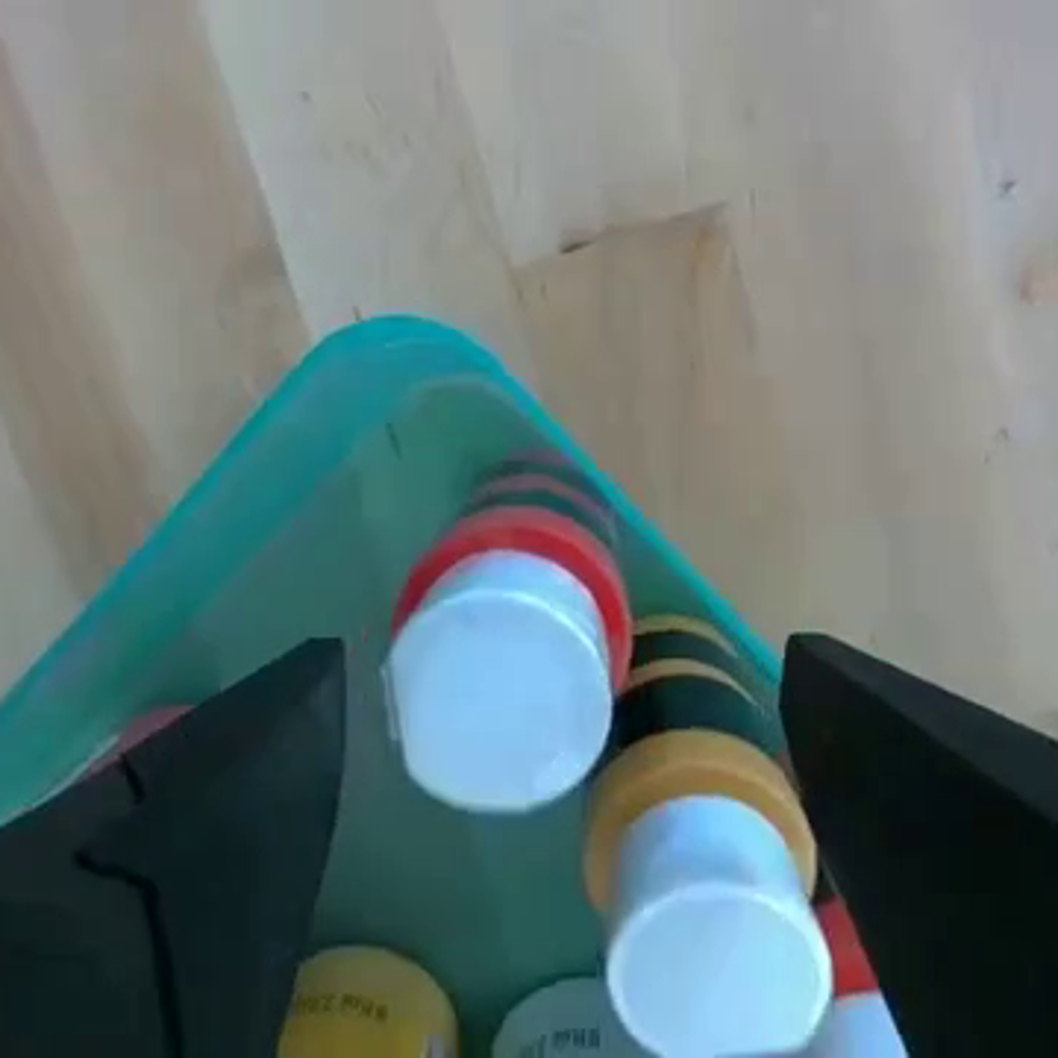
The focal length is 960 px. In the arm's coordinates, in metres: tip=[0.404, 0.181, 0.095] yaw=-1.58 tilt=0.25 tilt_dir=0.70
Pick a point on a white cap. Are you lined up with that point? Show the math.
White cap: pixel (498, 680)
Where the gripper would land: (590, 682)
Offset right in the image: about -0.011 m
Offset up in the image: about 0.000 m
Image right, in the arm's axes = (cos(yaw), sin(yaw)) = (cos(-1.58), sin(-1.58)) = (-0.009, -1.000)
Image up, in the arm's axes = (-sin(yaw), cos(yaw)) = (1.000, -0.009)
Move = offset right * image right + offset up * image up = -0.011 * (-0.009, -1.000) + 0.000 * (1.000, -0.009) = (0.000, 0.011) m
Target = tip + move = (0.404, 0.181) + (0.000, 0.011) = (0.404, 0.192) m
Length of the move = sqrt(0.000^2 + 0.011^2) = 0.011 m
Lined up (within 0.02 m)? 0.011 < 0.02, so yes
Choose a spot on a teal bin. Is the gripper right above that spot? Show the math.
Teal bin: pixel (271, 568)
Where the gripper would land: (590, 682)
Offset right in the image: about -0.079 m
Offset up in the image: about -0.011 m, ignoring height (the point only appears above the landing spot because of the viewpoint)
Image right, in the arm's axes = (cos(yaw), sin(yaw)) = (cos(-1.58), sin(-1.58)) = (-0.009, -1.000)
Image up, in the arm's axes = (-sin(yaw), cos(yaw)) = (1.000, -0.009)
Move = offset right * image right + offset up * image up = -0.079 * (-0.009, -1.000) + (-0.011) * (1.000, -0.009) = (-0.010, 0.079) m
Target = tip + move = (0.404, 0.181) + (-0.010, 0.079) = (0.394, 0.260) m
Length of the move = sqrt((-0.010)^2 + 0.079^2) = 0.080 m
Lined up (within 0.02 m)? 0.080 >= 0.02, so no
